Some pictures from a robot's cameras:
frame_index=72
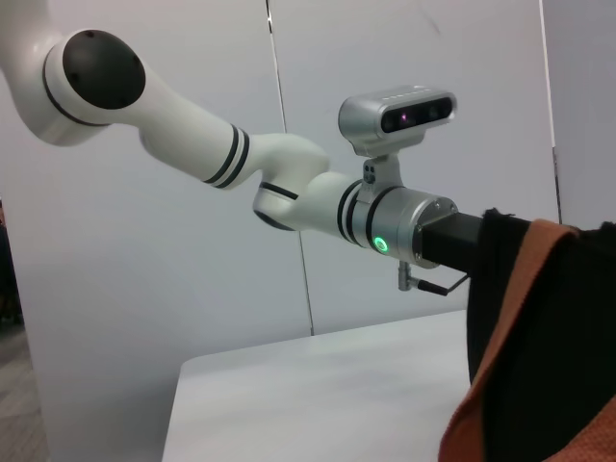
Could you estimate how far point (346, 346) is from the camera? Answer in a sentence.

Point (346, 346) has a depth from the camera of 79.2 cm.

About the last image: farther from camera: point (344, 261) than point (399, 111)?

yes

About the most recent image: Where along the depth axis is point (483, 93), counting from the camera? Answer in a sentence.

The camera sees point (483, 93) at a depth of 87.6 cm.

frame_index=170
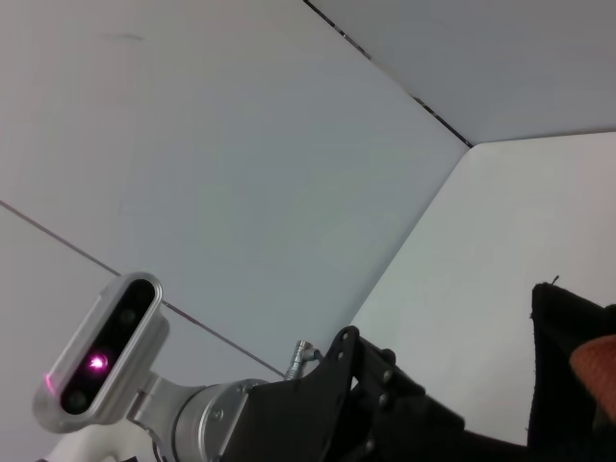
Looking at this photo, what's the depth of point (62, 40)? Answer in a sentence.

Seen from the camera, point (62, 40) lies at a depth of 64.9 cm.

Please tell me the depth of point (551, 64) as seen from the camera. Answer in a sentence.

Relative to the camera, point (551, 64) sits at a depth of 54.7 cm.

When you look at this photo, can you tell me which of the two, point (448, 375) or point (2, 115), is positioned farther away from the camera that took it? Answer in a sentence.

Between point (448, 375) and point (2, 115), the one lying at greater depth is point (2, 115).

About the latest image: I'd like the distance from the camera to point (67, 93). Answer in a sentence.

The distance from the camera to point (67, 93) is 65.9 cm.

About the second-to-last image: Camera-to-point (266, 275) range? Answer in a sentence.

The distance between the lens and point (266, 275) is 86.1 cm.

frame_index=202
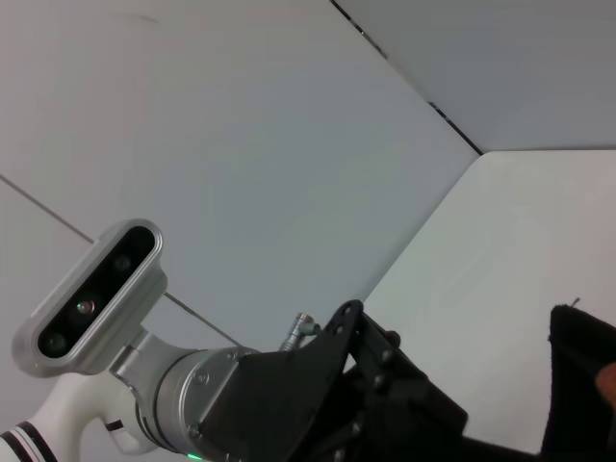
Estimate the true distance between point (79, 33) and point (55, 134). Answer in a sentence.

The segment joining point (79, 33) and point (55, 134) has a length of 11.2 cm.

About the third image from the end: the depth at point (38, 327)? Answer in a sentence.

From the lens, point (38, 327) is about 82.7 cm away.

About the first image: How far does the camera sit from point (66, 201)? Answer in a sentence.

Looking through the camera, point (66, 201) is about 81.5 cm away.

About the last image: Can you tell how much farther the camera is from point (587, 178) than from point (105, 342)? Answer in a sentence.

Along the viewing axis, point (587, 178) lies beyond point (105, 342) by 31.5 cm.

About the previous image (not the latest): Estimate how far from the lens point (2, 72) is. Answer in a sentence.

As far as I can tell, point (2, 72) is 63.6 cm from the camera.

